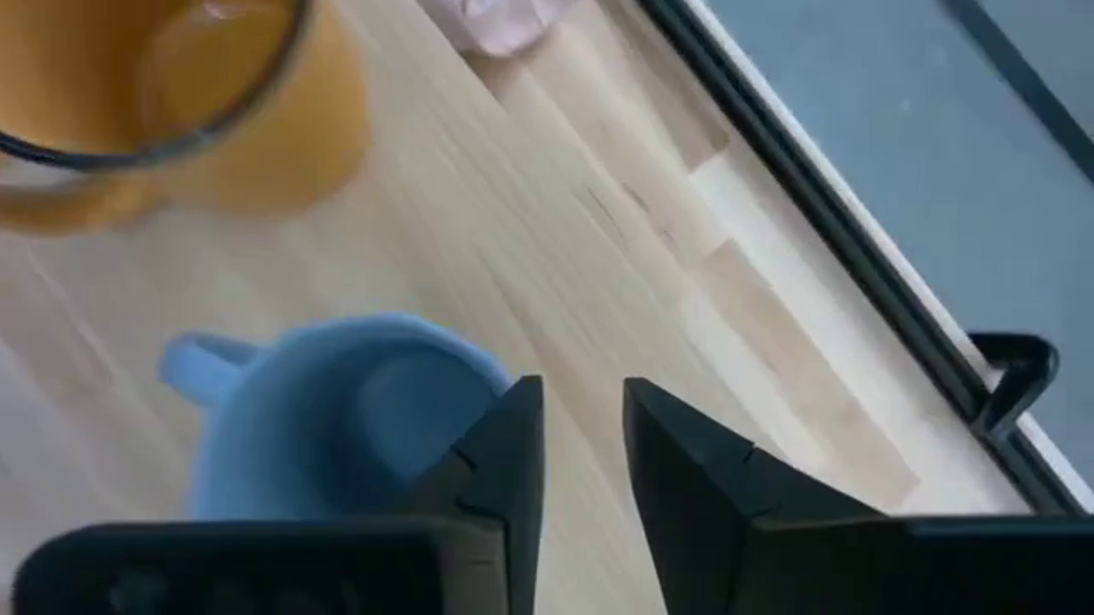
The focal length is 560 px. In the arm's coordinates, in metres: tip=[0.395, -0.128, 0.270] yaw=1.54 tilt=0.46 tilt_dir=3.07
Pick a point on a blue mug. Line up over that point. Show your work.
Blue mug: pixel (339, 407)
Where the gripper would land: (562, 377)
Offset right in the picture ≈ -0.087 m
Offset up in the picture ≈ -0.011 m
Picture right, in the arm's axes = (cos(yaw), sin(yaw)) = (cos(1.54), sin(1.54)) = (0.031, 1.000)
Picture up, in the arm's axes = (-sin(yaw), cos(yaw)) = (-1.000, 0.031)
Move = offset right * picture right + offset up * picture up = -0.087 * (0.031, 1.000) + (-0.011) * (-1.000, 0.031) = (0.008, -0.087) m
Target = tip + move = (0.395, -0.128) + (0.008, -0.087) = (0.403, -0.215) m
Distance to move = sqrt(0.008^2 + (-0.087)^2) = 0.087 m
Already lined up (within 0.02 m)? 0.087 >= 0.02, so no
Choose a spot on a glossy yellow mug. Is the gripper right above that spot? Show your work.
Glossy yellow mug: pixel (183, 99)
Where the gripper would land: (562, 377)
Offset right in the picture ≈ -0.159 m
Offset up in the picture ≈ 0.115 m
Picture right, in the arm's axes = (cos(yaw), sin(yaw)) = (cos(1.54), sin(1.54)) = (0.031, 1.000)
Picture up, in the arm's axes = (-sin(yaw), cos(yaw)) = (-1.000, 0.031)
Move = offset right * picture right + offset up * picture up = -0.159 * (0.031, 1.000) + 0.115 * (-1.000, 0.031) = (-0.120, -0.155) m
Target = tip + move = (0.395, -0.128) + (-0.120, -0.155) = (0.275, -0.283) m
Distance to move = sqrt((-0.120)^2 + (-0.155)^2) = 0.196 m
Lined up (within 0.02 m)? 0.196 >= 0.02, so no
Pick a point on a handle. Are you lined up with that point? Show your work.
Handle: pixel (207, 357)
Where the gripper would land: (562, 377)
Offset right in the picture ≈ -0.100 m
Offset up in the picture ≈ 0.008 m
Picture right, in the arm's axes = (cos(yaw), sin(yaw)) = (cos(1.54), sin(1.54)) = (0.031, 1.000)
Picture up, in the arm's axes = (-sin(yaw), cos(yaw)) = (-1.000, 0.031)
Move = offset right * picture right + offset up * picture up = -0.100 * (0.031, 1.000) + 0.008 * (-1.000, 0.031) = (-0.011, -0.100) m
Target = tip + move = (0.395, -0.128) + (-0.011, -0.100) = (0.384, -0.228) m
Distance to move = sqrt((-0.011)^2 + (-0.100)^2) = 0.101 m
Lined up (within 0.02 m)? 0.101 >= 0.02, so no
